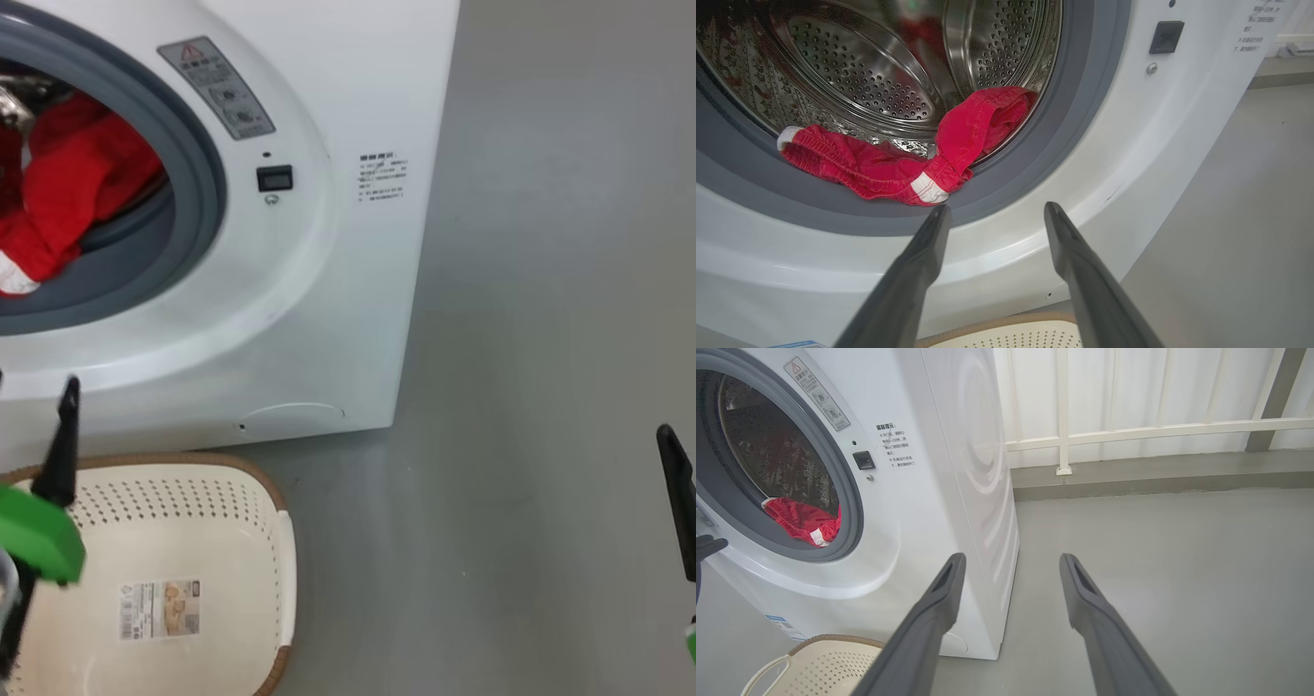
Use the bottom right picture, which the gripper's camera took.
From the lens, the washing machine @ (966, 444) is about 35.7cm away.
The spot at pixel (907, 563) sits 35.7cm from the camera.
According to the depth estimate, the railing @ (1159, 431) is 99.6cm from the camera.
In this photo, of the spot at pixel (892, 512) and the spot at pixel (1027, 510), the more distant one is the spot at pixel (1027, 510).
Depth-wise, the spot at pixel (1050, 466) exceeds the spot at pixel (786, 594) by 76.2cm.
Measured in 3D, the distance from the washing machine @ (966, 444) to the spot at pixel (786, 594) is 48.4cm.
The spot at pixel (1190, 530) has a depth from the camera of 78.5cm.
